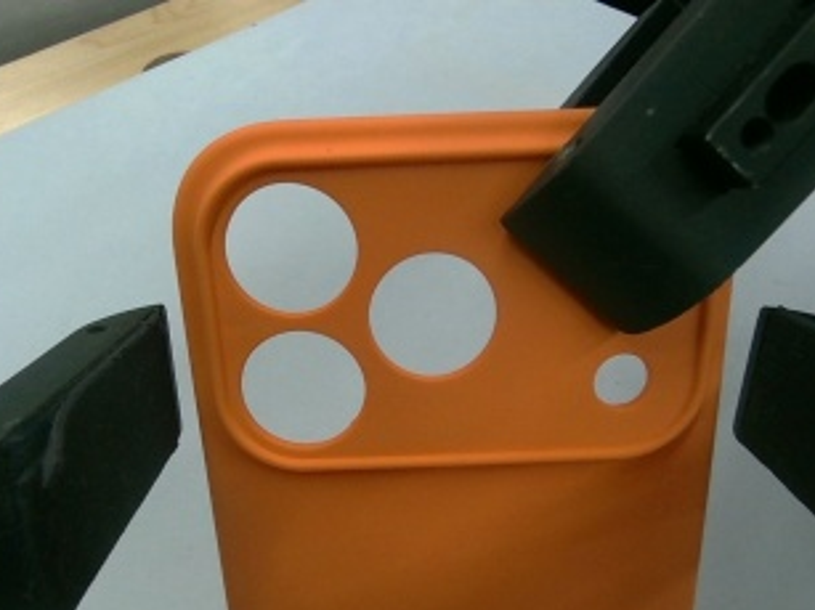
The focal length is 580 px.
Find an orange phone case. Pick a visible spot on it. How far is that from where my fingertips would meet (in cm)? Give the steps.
Where the fingertips would meet: at (447, 351), depth ≈ 11.2 cm
Orange phone case: at (492, 513), depth ≈ 7.5 cm
Ahead = object depth - fingertip depth = 7.5 - 11.2 = -3.7 cm
Right of the fingertips ≈ 0.2 cm
Down from the fingertips ≈ 1.9 cm
Total distance = √(ahead² + right² + down²) = √((-3.7)² + 0.2² + 1.9²) = 4.2 cm
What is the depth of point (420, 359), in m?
0.227
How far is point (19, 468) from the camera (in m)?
0.065
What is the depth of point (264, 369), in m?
0.220
